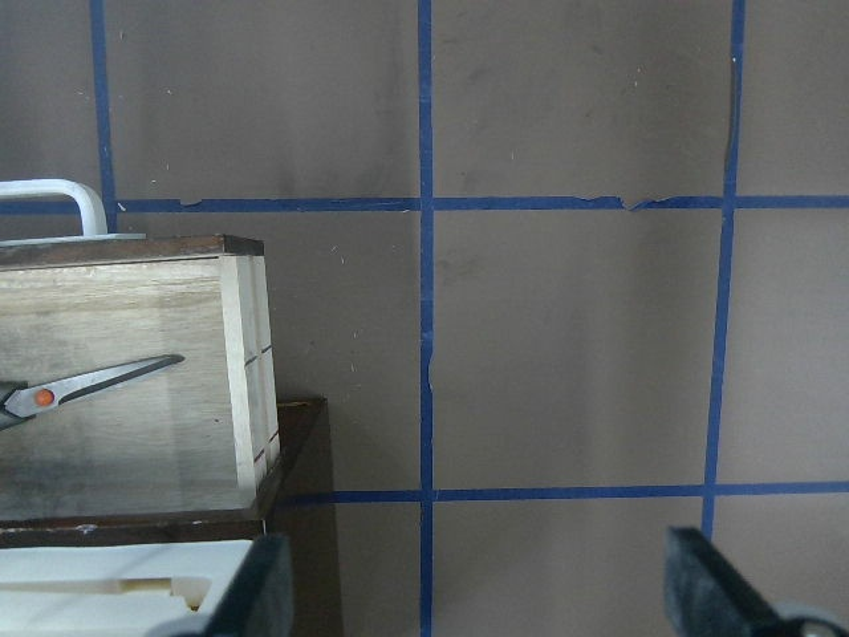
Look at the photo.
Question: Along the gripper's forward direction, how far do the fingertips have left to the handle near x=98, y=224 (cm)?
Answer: 24.1

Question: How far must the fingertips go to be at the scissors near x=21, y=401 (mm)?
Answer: 307

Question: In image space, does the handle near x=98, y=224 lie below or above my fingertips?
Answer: above

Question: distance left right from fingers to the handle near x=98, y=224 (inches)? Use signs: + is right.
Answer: -8.8

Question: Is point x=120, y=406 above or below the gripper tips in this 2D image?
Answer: above

